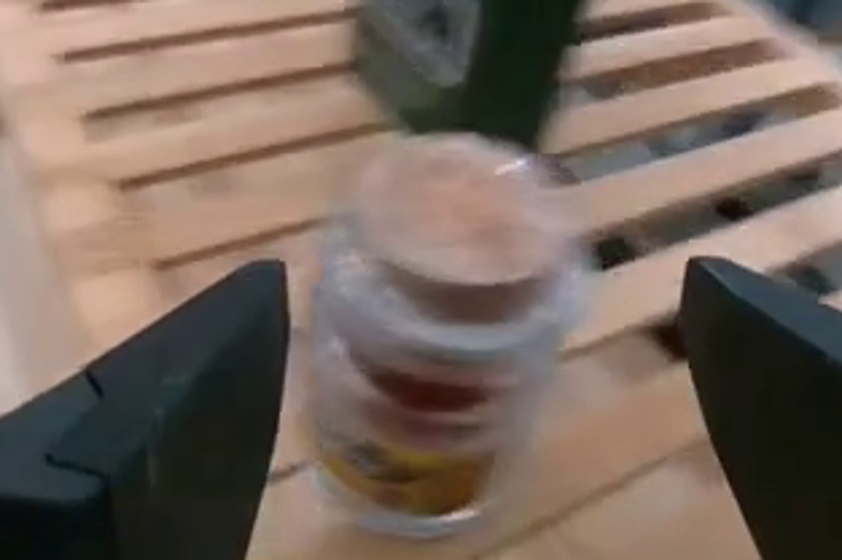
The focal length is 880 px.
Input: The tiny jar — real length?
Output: approximately 6.5 cm
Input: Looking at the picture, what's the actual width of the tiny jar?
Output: approximately 3.7 cm
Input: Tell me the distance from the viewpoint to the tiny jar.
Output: approximately 11.6 cm
